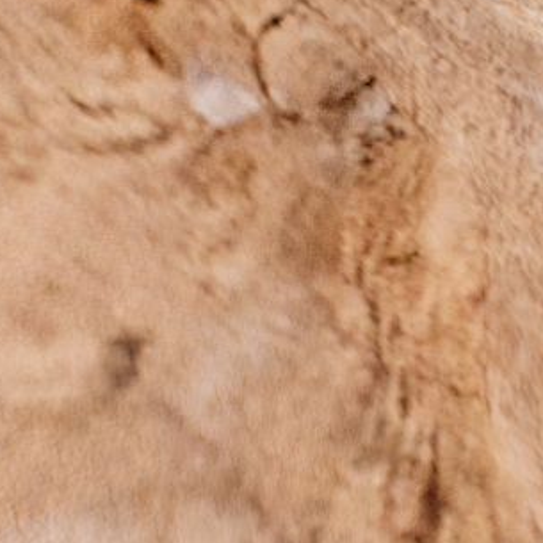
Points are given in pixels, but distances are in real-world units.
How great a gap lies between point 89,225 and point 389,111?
3.46 m

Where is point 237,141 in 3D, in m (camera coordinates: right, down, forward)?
(-0.25, -1.05, 4.56)

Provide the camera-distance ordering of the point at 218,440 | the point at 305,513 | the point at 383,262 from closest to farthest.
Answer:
1. the point at 218,440
2. the point at 305,513
3. the point at 383,262

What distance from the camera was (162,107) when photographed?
4131 millimetres

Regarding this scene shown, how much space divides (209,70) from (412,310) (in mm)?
2632

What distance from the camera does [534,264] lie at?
6161mm

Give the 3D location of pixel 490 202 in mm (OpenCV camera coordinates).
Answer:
(2474, -774, 6059)

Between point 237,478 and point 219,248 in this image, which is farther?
point 219,248

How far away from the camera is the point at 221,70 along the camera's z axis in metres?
4.60

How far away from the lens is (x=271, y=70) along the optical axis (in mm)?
4972

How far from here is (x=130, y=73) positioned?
158 inches

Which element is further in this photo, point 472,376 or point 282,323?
point 472,376

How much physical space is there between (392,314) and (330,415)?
1145 millimetres

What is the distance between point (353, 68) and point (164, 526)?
14.0ft

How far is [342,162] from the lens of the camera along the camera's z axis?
5.35 m

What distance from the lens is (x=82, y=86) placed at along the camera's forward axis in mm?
3667

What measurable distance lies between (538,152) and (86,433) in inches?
255

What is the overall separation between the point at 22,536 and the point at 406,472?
255cm

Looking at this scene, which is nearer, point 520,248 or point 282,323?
point 282,323

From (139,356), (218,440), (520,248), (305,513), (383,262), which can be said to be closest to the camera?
(139,356)

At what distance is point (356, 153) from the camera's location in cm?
541

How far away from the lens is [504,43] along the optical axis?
745cm

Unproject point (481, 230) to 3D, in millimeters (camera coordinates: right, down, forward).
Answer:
(2219, -424, 5714)
